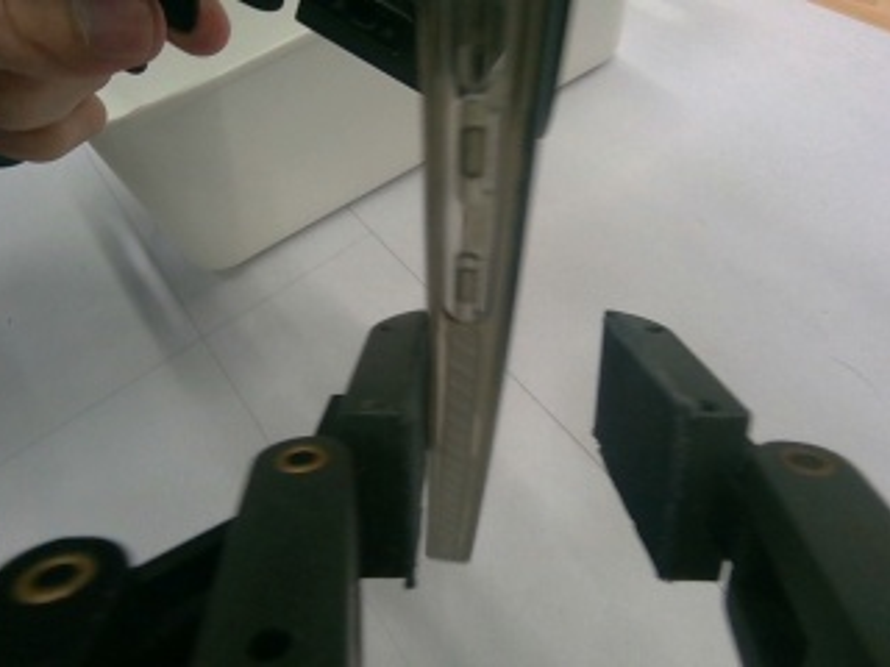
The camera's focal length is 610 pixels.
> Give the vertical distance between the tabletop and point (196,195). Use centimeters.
5.0
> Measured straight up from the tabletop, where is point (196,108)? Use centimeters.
8.5
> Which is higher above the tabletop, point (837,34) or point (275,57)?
point (275,57)
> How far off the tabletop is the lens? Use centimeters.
21.3
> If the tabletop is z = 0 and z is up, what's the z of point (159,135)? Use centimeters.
8.1
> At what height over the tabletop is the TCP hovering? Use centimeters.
11.4
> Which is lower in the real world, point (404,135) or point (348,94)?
point (404,135)
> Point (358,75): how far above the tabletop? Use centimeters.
6.6
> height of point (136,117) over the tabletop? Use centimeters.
9.1
